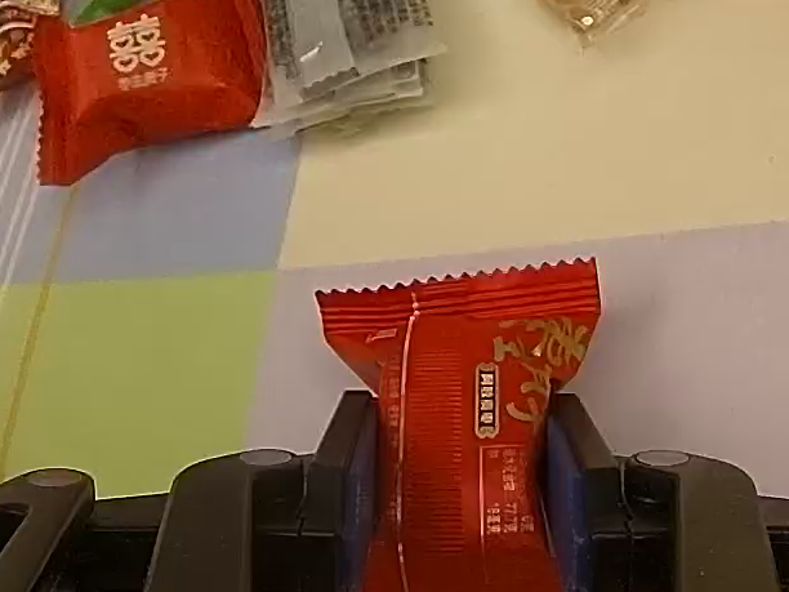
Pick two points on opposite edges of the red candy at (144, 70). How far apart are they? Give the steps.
Actual size: about 3.5 cm
Endpoints: (127, 11), (165, 141)
Apparent size = sqrt((165 - 127)^2 + (141 - 11)^2) = 135 px
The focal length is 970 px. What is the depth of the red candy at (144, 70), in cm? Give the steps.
Distance = focal length * actual size / apparent size = 970 * 3.5 / 135 = 25.1 cm
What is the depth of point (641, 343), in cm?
18.5
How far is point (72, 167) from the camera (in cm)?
23.5
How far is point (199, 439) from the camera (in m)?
0.206
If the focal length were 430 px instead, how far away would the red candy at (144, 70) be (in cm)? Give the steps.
Distance = focal length * actual size / apparent size = 430 * 3.5 / 135 = 11.1 cm
